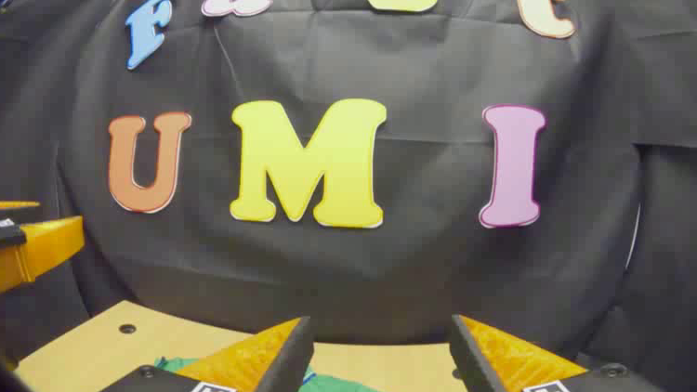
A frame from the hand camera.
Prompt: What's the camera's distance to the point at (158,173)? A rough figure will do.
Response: The depth is 666 millimeters.

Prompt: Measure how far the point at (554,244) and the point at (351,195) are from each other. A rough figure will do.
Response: Approximately 531 millimeters.

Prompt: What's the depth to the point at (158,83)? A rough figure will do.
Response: Close to 651 millimeters.

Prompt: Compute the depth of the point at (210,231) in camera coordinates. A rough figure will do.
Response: It's about 668 millimeters away.

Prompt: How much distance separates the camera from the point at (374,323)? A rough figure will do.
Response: It's 684 millimeters away.

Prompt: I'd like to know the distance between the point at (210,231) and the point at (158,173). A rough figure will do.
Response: Somewhere around 230 millimeters.

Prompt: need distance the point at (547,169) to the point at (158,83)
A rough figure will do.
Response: 1056 millimeters or so.

